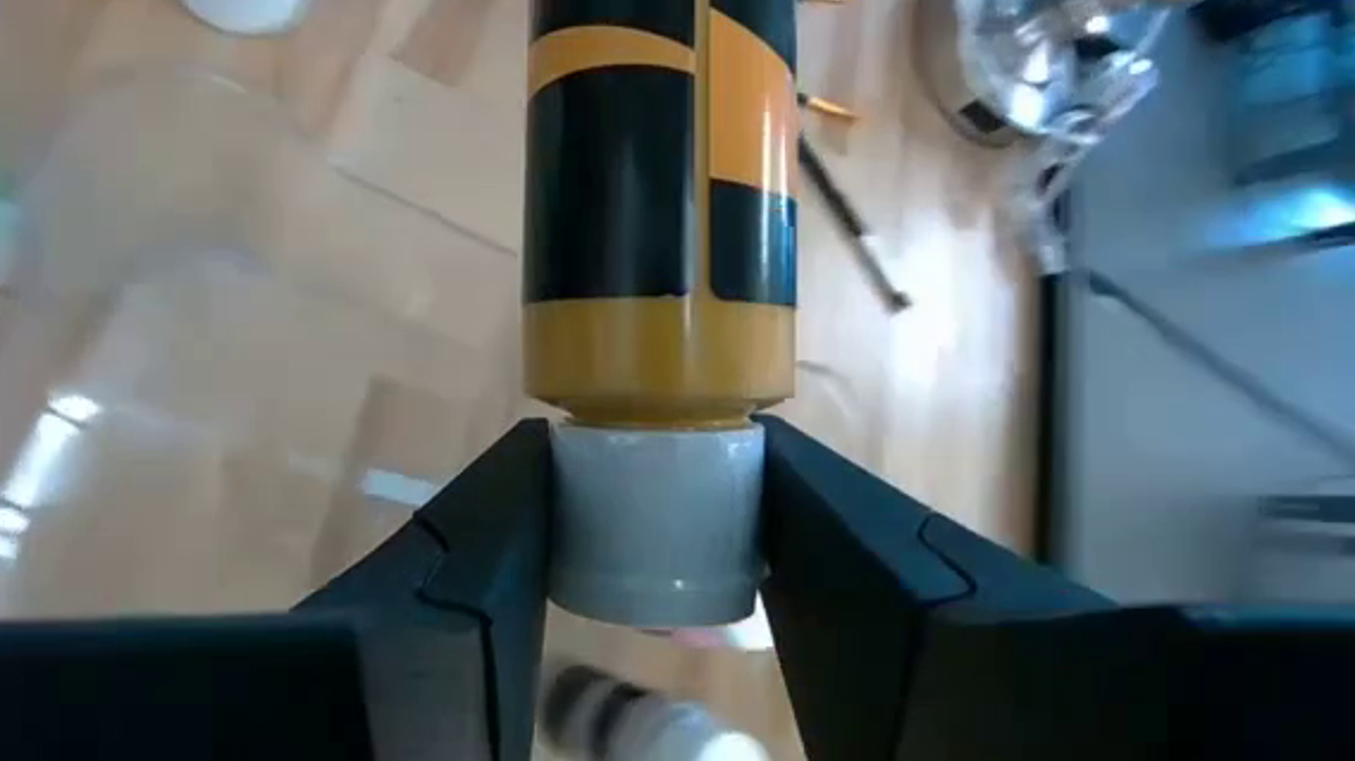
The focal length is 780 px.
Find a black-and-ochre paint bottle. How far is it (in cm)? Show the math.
Position in the image: (659, 137)
Endpoints: (523, 260), (795, 264)
Apparent size = sqrt((795 - 523)^2 + (264 - 260)^2) = 272 px
Actual size: about 3.3 cm
Depth = focal length * actual size / apparent size = 780 * 3.3 / 272 = 9.5 cm
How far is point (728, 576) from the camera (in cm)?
8.8
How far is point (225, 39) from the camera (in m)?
0.290
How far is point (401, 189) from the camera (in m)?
0.313
